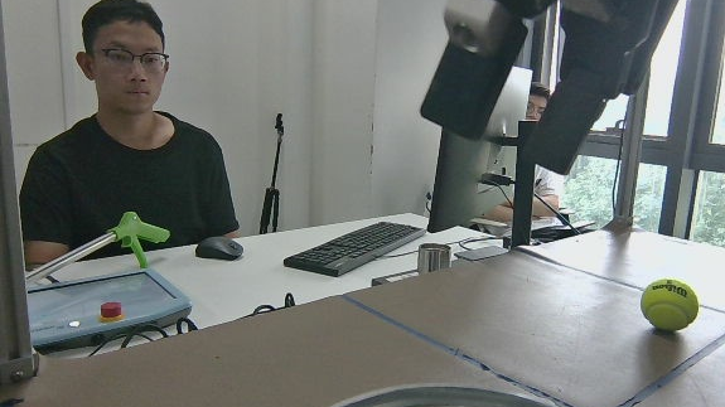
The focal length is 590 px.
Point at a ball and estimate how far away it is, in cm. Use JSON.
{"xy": [671, 305], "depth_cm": 72.2}
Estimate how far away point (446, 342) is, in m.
0.683
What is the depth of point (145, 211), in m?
1.330
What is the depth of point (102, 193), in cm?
127.9
